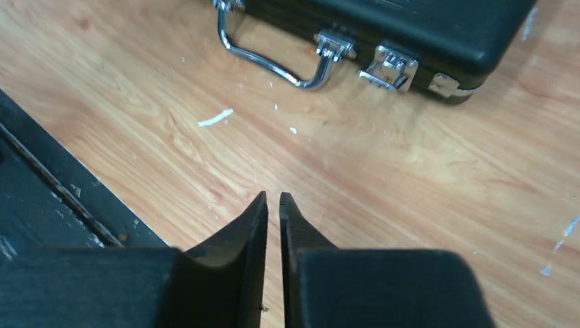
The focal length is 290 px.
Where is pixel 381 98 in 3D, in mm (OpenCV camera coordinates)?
(73, -50, 227)

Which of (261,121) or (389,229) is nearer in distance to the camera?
(389,229)

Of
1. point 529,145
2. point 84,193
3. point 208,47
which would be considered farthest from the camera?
point 84,193

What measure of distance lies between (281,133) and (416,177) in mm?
107

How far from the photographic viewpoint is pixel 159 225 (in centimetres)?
25.0

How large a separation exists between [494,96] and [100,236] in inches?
13.59

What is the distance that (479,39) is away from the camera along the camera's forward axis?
6.23 inches

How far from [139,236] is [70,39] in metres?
0.238

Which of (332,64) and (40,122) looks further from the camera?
(40,122)

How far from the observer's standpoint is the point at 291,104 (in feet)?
0.798

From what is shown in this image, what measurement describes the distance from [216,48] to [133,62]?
0.091 metres

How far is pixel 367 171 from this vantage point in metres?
0.217

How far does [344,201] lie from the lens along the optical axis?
217 millimetres

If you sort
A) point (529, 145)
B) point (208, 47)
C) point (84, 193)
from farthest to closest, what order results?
point (84, 193), point (208, 47), point (529, 145)

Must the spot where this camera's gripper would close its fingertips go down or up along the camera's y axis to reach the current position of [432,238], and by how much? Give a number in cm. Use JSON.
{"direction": "down", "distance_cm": 3.2}

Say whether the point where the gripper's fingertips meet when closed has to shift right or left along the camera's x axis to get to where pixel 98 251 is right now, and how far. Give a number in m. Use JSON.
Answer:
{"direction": "left", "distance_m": 0.016}

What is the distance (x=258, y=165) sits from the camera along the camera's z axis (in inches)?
9.43

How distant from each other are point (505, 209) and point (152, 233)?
27.0cm

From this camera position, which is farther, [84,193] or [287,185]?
[84,193]

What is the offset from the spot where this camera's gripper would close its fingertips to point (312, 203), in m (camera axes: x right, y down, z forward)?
(0.025, 0.011, 0.073)

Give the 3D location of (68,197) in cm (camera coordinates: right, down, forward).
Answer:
(-22.0, 3.6, 29.3)

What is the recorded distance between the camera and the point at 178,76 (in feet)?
0.911

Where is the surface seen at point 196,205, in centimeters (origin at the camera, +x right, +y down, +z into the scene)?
(-7.6, 3.6, 24.5)

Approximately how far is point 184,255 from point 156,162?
25.2 centimetres

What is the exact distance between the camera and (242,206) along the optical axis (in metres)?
0.235

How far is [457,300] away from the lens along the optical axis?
0.103ft

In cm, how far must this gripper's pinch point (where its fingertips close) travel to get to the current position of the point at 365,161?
9.7
